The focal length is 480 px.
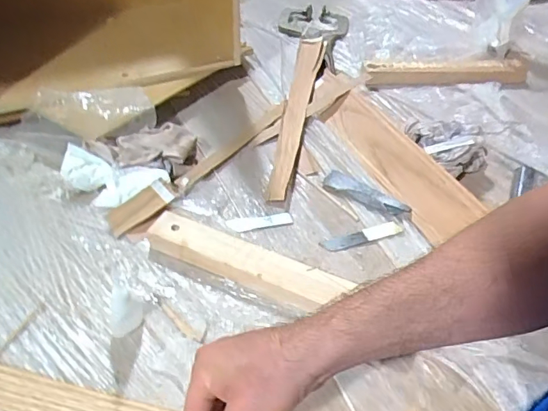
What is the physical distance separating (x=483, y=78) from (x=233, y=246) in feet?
1.913

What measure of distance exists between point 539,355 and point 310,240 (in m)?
0.262

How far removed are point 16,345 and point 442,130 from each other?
22.17 inches

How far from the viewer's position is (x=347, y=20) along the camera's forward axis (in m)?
1.044

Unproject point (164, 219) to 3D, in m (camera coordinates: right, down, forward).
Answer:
(-0.127, 0.016, 0.557)

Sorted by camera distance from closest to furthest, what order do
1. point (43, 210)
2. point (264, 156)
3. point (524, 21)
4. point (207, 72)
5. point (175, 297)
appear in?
1. point (175, 297)
2. point (43, 210)
3. point (264, 156)
4. point (207, 72)
5. point (524, 21)

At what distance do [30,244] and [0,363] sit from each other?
153 mm

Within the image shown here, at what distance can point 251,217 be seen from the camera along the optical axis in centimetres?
59.9

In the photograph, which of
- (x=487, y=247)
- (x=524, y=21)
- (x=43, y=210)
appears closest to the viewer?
(x=487, y=247)

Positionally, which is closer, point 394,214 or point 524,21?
point 394,214

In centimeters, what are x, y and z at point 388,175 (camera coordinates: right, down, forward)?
(15.5, -4.1, 64.8)

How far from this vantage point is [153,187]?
599mm

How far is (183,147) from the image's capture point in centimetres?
65.0

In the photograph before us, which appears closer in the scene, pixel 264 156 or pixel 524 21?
pixel 264 156

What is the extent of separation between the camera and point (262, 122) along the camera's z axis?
756 millimetres

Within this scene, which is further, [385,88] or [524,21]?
[524,21]

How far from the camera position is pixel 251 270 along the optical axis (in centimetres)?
51.0

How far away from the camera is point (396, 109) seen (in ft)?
2.621

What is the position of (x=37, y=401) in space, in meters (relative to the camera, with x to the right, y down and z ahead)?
(-0.207, 0.172, 0.419)

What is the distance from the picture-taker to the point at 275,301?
1.657 feet

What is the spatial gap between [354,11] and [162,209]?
73.4cm

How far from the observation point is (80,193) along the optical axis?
0.619m

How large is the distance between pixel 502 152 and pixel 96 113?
0.587 meters
